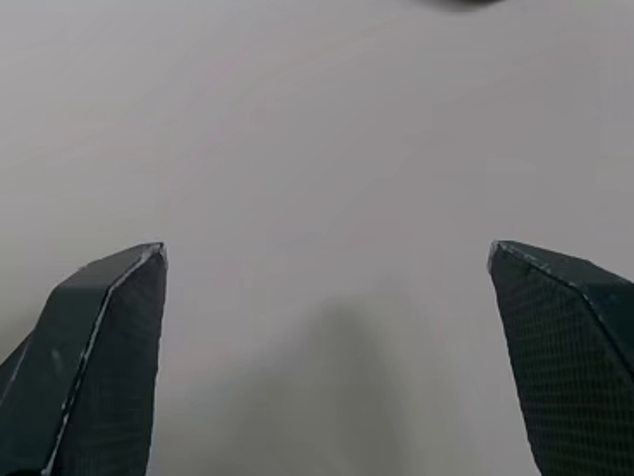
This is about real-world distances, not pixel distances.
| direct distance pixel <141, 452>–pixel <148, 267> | 1 inch |
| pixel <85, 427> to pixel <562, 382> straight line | 2 inches |
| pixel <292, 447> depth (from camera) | 4 inches |
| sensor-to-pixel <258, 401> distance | 5 inches |
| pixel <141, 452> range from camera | 3 inches |
